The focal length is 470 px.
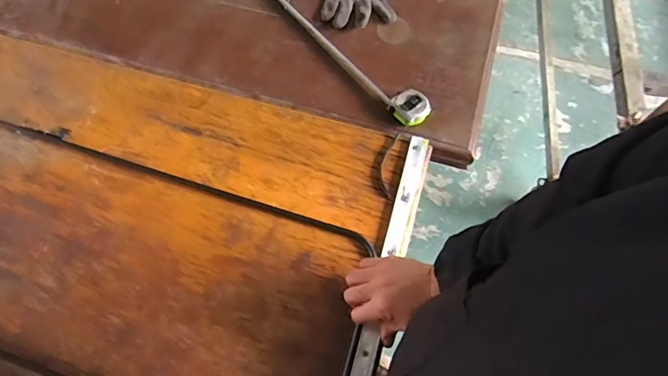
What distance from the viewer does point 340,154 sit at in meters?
0.789

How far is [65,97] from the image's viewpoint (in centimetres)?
82.0

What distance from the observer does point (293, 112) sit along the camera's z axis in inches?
32.29

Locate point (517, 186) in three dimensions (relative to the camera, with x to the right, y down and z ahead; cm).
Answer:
(60.8, -0.4, 161.9)

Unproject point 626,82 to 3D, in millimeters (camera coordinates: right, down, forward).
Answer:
(636, -231, 1082)

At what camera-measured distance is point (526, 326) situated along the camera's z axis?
0.929 feet

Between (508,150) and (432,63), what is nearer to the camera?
(432,63)

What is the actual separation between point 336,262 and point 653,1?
1.701m

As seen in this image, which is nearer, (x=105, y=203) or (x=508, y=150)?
(x=105, y=203)

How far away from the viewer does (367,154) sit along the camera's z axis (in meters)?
0.788

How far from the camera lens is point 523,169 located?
5.386 feet

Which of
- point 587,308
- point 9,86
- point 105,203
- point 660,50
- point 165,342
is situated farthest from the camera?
point 660,50

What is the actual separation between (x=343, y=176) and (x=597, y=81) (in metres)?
1.431

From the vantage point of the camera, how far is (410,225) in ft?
2.432

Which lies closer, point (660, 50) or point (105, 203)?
point (105, 203)

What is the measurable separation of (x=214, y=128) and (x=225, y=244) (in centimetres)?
21.4

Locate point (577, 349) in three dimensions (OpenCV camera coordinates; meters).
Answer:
(0.119, 0.079, 0.242)

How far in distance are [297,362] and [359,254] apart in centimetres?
18.1

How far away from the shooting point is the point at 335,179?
2.535 feet

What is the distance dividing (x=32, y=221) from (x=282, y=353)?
0.461 meters

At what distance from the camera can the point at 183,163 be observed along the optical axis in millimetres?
779

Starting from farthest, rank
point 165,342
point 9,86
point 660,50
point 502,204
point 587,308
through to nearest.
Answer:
point 660,50, point 502,204, point 9,86, point 165,342, point 587,308

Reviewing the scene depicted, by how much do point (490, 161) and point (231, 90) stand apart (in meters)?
1.076
